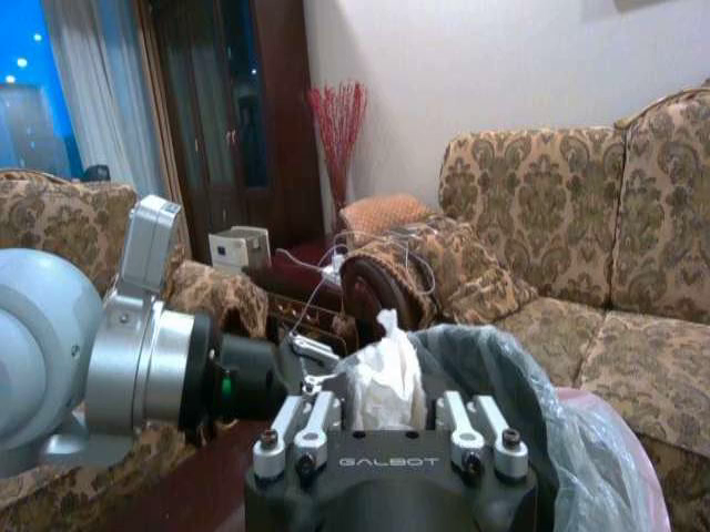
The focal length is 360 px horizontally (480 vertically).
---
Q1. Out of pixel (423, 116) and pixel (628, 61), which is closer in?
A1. pixel (628, 61)

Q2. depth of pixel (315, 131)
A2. 2.71 meters

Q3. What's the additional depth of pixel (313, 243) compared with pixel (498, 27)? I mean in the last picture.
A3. 0.72 meters

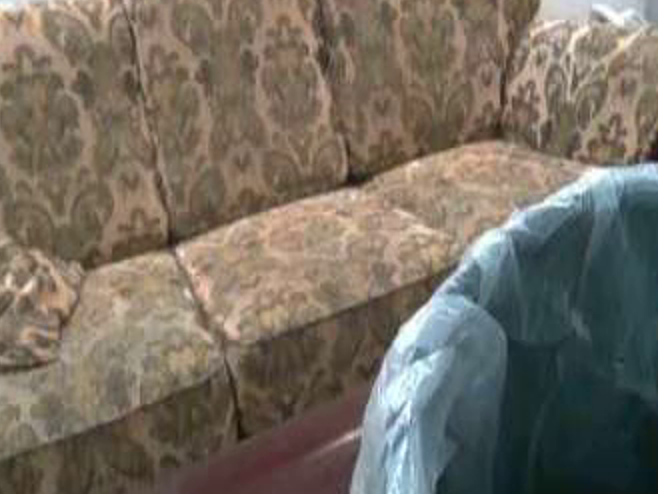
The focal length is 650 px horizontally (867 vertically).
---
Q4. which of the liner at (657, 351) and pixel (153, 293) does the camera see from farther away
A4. pixel (153, 293)

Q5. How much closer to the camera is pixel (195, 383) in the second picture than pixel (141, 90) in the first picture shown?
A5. 1.99 meters

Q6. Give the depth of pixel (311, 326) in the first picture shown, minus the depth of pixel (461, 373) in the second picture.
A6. 1.57 meters

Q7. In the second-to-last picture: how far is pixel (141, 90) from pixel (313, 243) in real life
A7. 2.12 meters

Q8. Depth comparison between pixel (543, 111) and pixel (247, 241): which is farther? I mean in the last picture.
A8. pixel (543, 111)

